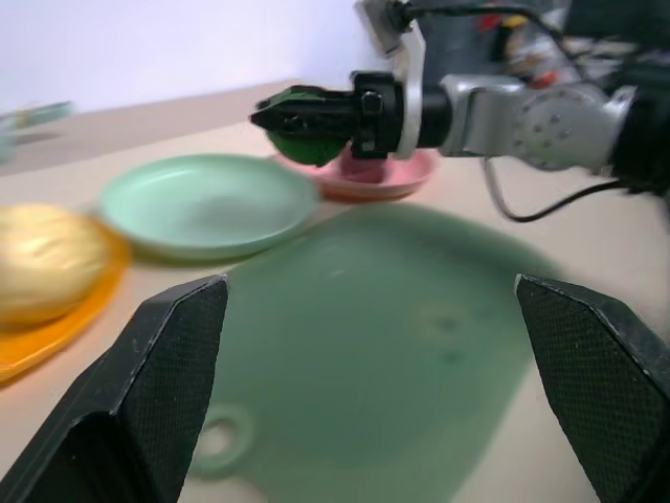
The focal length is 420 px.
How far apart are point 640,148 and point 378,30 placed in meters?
0.190

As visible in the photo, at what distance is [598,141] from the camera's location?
273 mm

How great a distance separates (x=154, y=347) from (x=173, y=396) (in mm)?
11

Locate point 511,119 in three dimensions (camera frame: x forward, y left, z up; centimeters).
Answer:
(29.8, -12.8, 9.8)

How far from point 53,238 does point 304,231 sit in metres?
0.195

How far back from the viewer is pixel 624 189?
30.0 cm

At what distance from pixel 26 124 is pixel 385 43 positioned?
469mm

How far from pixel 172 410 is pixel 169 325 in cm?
1.4

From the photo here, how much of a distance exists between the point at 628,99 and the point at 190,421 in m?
0.315

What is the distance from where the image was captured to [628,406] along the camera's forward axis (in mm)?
64

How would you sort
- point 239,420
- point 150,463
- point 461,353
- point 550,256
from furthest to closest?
1. point 550,256
2. point 461,353
3. point 239,420
4. point 150,463

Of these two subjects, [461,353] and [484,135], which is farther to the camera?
[484,135]

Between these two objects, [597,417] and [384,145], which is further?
[384,145]

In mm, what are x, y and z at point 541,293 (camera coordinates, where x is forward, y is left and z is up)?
(91, -46, -9)

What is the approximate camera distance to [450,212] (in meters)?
0.428

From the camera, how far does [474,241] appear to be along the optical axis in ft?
1.232

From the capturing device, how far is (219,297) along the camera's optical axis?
9.6cm

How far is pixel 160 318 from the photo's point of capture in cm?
7.0

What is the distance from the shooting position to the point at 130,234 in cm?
31.8

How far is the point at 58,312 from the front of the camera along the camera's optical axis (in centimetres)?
24.7

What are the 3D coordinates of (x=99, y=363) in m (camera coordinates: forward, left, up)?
(0.064, 0.036, -0.017)

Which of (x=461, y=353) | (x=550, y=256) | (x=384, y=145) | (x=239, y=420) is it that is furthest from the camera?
(x=550, y=256)

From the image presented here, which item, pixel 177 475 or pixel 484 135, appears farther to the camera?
pixel 484 135
